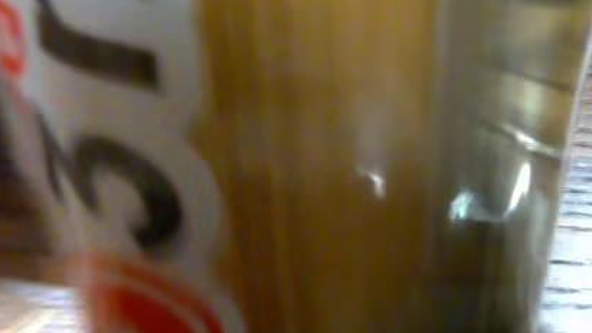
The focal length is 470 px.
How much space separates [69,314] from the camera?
107 millimetres

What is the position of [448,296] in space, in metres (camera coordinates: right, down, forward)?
(0.025, 0.022, 0.077)

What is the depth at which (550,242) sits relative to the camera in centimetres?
8.4

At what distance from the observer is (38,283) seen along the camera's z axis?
10.5 centimetres

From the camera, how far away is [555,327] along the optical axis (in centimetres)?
9.4

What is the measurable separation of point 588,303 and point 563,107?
0.149ft

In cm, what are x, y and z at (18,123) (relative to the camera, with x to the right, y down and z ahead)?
(-4.9, -0.8, 8.7)

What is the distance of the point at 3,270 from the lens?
0.10 m

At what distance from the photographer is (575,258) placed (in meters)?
0.09

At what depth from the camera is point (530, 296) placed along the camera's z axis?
90 millimetres

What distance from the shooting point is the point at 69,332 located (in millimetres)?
110

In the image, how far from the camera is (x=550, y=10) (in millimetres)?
63

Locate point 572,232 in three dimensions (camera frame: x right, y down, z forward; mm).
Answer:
(52, 13, 84)
